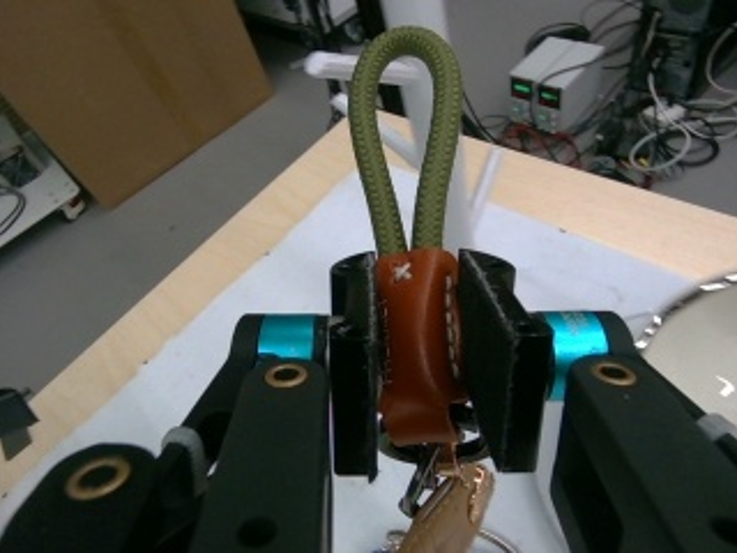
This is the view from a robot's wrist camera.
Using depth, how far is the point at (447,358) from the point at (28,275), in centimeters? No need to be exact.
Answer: Estimated: 189 cm.
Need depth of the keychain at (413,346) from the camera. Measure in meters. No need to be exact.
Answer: The camera is 0.09 m from the keychain at (413,346).
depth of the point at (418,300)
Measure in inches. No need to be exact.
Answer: About 4 in.
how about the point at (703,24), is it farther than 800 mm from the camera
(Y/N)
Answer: Y
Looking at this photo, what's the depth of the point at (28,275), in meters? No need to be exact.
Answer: I'd estimate 1.61 m.
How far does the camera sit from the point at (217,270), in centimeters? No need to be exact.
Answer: Close to 45 cm.
